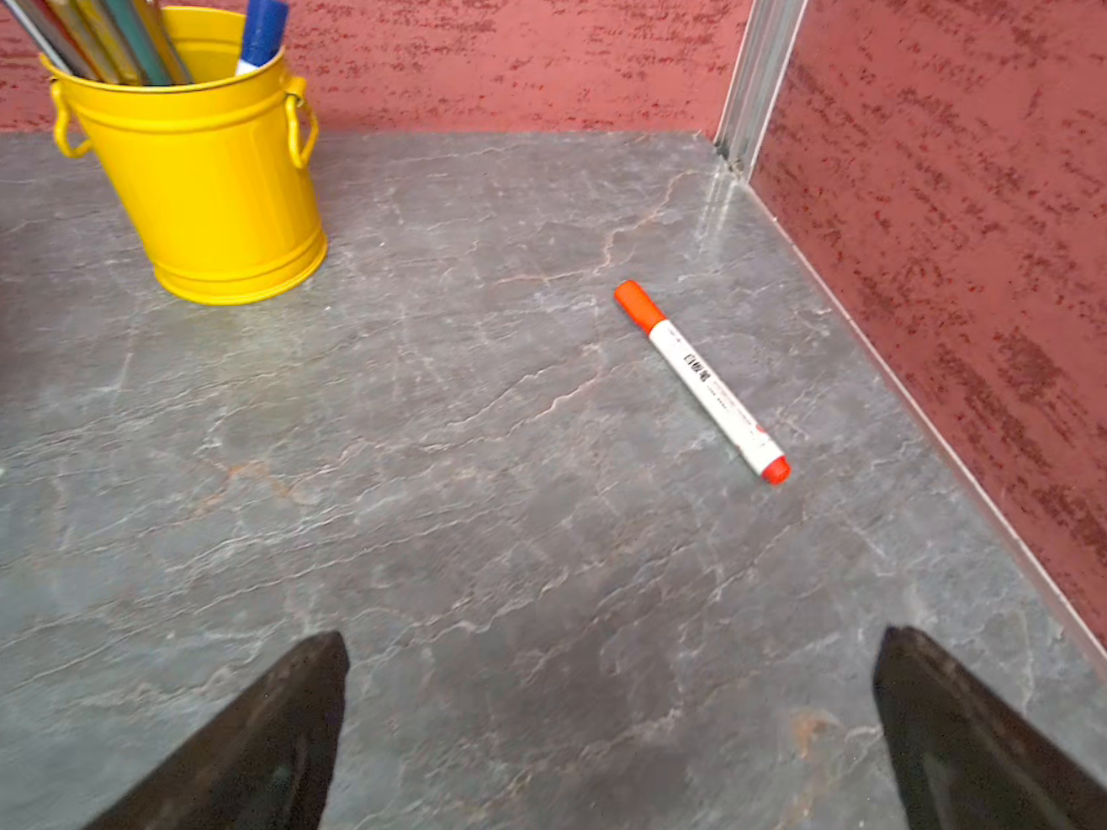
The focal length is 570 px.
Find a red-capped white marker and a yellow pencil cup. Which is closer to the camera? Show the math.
Red-capped white marker: pixel (703, 383), depth ~ 31.0 cm
Yellow pencil cup: pixel (217, 183), depth ~ 27.5 cm
Compare the depths: 27.5 < 31.0
Answer: yellow pencil cup
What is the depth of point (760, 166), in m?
0.57
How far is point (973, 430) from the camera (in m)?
0.37
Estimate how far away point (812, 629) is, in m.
0.24
